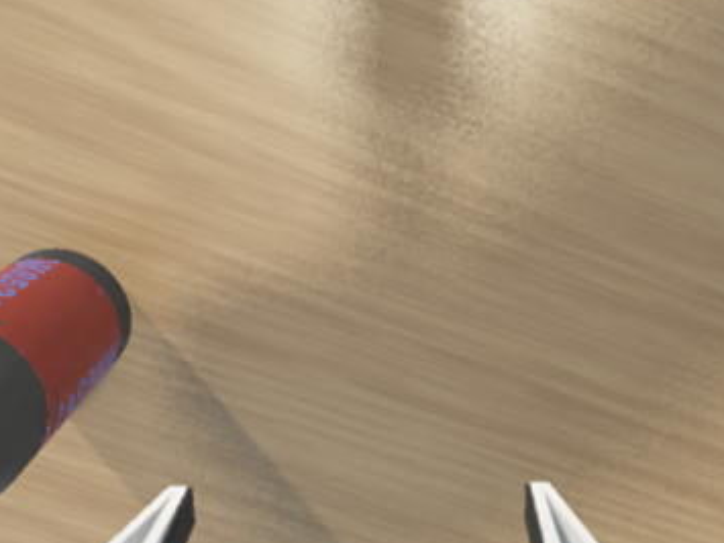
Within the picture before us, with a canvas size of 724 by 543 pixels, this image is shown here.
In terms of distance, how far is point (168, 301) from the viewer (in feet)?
1.20

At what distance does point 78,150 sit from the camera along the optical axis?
0.35 m

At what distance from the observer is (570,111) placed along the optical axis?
0.34 meters

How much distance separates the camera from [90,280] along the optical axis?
34.6 cm

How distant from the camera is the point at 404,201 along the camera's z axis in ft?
1.14

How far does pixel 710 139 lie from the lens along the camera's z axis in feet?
1.10

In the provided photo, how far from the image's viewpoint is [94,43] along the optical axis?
1.115 feet

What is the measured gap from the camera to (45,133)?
0.35 m

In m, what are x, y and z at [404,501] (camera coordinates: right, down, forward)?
(0.018, 0.094, 0.382)

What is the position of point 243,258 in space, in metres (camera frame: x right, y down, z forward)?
(-0.044, -0.005, 0.358)

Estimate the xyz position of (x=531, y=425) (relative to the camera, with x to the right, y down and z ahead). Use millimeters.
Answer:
(67, 61, 370)

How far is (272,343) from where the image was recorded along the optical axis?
0.37 m
